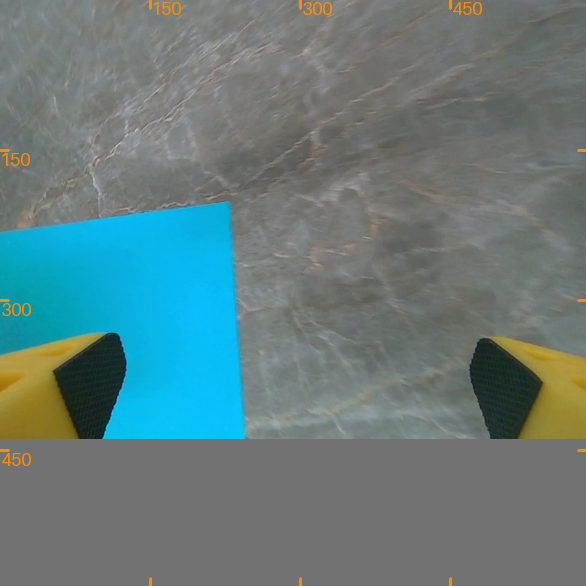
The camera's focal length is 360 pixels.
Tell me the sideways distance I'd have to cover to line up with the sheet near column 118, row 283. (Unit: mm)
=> Left 102 millimetres
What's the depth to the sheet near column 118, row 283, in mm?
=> 203 millimetres
